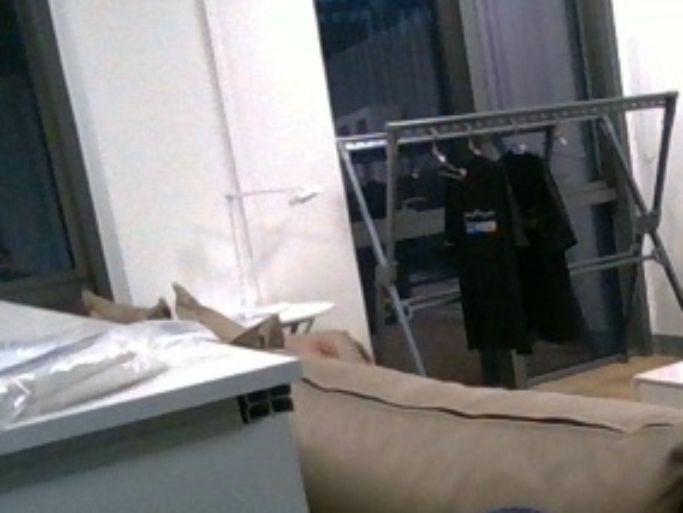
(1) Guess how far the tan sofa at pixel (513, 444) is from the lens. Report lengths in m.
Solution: 0.735 meters
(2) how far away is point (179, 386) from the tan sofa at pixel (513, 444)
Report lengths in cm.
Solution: 26.1 centimeters
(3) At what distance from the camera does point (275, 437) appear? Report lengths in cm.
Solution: 68.9 centimeters
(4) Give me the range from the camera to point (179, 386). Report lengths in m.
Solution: 0.656 meters
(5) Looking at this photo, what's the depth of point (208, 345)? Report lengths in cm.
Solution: 76.4 centimeters
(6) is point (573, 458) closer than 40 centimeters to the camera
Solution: no
